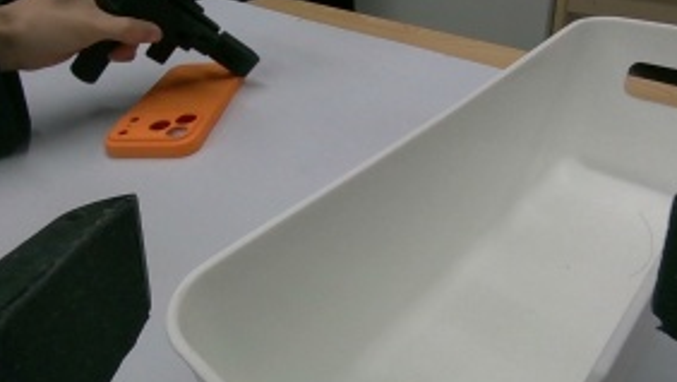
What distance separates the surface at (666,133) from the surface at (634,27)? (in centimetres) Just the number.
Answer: 6.1
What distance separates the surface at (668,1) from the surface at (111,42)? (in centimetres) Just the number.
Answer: 131.4
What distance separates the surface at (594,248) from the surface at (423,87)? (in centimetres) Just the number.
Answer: 21.9
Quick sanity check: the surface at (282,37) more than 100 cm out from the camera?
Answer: No
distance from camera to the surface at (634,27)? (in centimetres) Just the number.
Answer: 26.5
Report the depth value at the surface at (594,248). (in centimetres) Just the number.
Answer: 26.6
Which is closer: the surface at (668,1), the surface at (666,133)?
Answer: surface at (666,133)
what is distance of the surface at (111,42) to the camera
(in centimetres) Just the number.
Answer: 42.0
